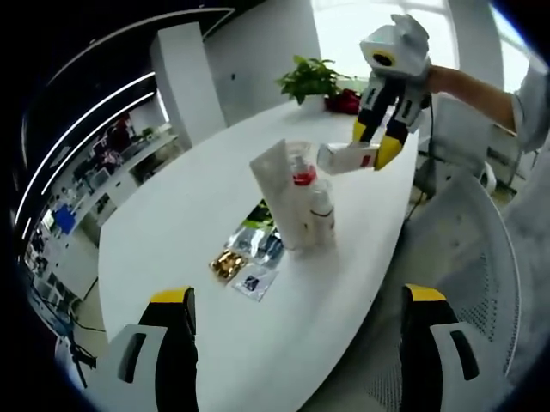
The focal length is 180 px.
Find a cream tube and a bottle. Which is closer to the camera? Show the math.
Cream tube: pixel (270, 167), depth ≈ 18.7 cm
Bottle: pixel (321, 210), depth ≈ 24.2 cm
Compare the depths: 18.7 < 24.2
Closer: cream tube
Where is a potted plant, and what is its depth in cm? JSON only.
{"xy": [312, 83], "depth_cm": 75.3}
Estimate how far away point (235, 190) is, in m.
0.49
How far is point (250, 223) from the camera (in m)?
0.38
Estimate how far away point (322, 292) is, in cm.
24.7
